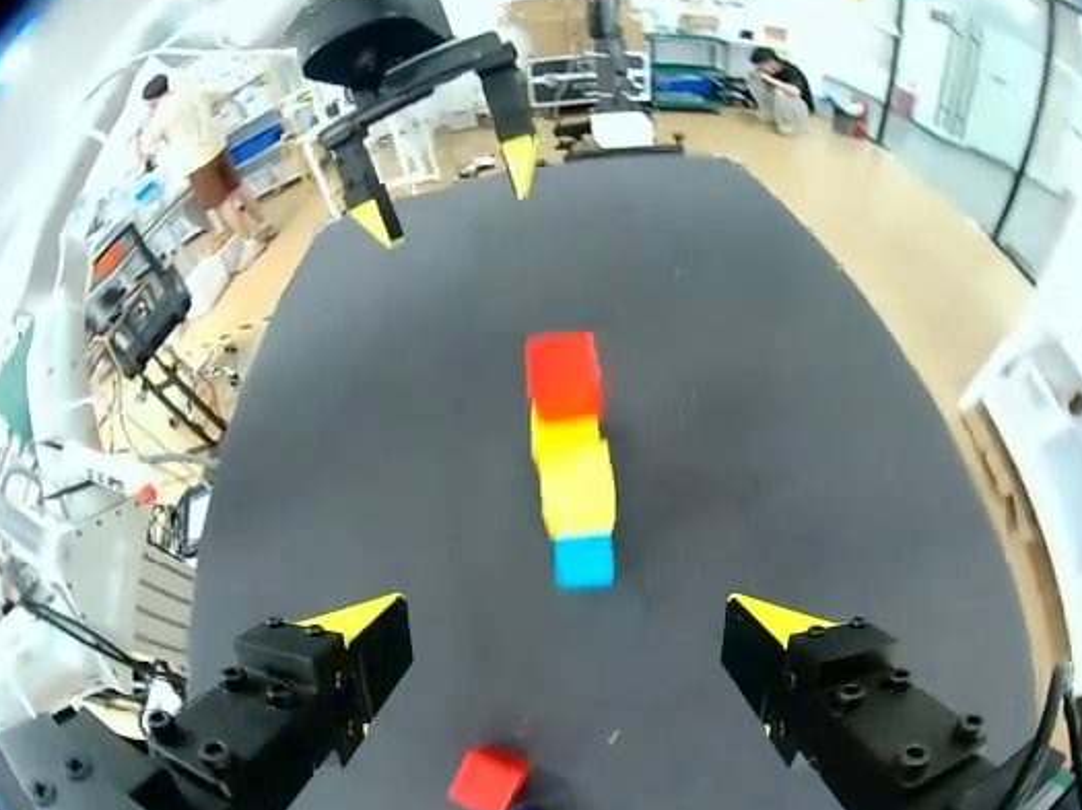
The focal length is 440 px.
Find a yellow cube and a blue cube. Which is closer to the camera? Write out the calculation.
Yellow cube: pixel (576, 475), depth ≈ 19.1 cm
Blue cube: pixel (584, 561), depth ≈ 23.0 cm
Compare the depths: 19.1 < 23.0
Closer to the camera: yellow cube
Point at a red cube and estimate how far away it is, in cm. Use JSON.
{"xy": [489, 782], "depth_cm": 16.9}
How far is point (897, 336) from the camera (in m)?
1.341
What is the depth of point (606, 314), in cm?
37.1
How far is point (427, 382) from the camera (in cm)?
34.8
